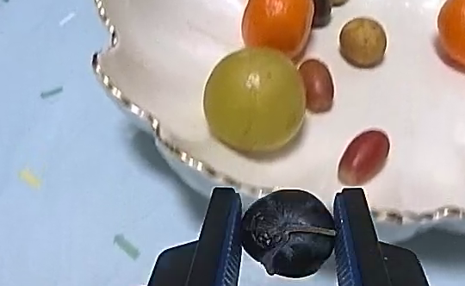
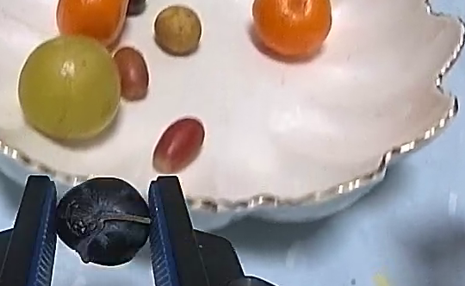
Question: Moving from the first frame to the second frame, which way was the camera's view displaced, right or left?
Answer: right

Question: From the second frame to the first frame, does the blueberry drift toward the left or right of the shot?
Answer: right

